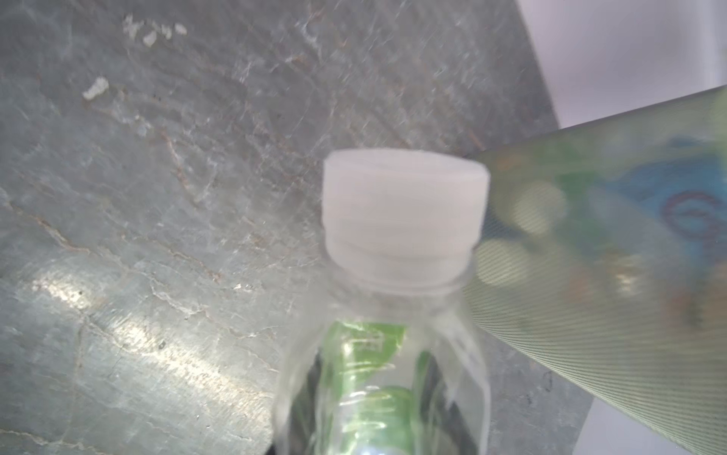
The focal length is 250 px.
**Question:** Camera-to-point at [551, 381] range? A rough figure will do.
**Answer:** 503mm from the camera.

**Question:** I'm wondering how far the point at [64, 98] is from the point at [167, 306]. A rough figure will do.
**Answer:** Looks like 147mm.

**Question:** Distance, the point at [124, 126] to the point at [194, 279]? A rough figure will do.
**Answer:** Looks like 114mm.

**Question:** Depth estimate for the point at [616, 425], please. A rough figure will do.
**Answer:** It's roughly 581mm from the lens.

